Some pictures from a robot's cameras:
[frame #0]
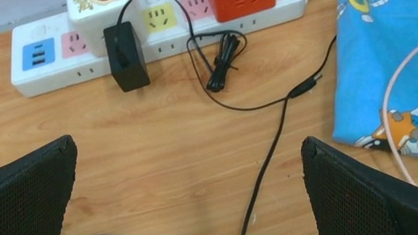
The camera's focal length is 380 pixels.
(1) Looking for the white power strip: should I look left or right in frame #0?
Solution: Left.
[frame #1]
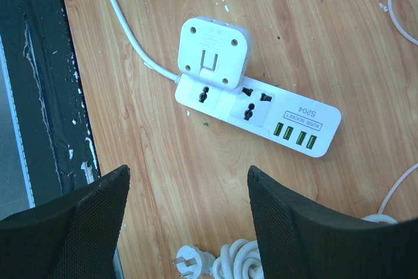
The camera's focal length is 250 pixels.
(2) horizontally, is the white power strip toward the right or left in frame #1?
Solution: Right.
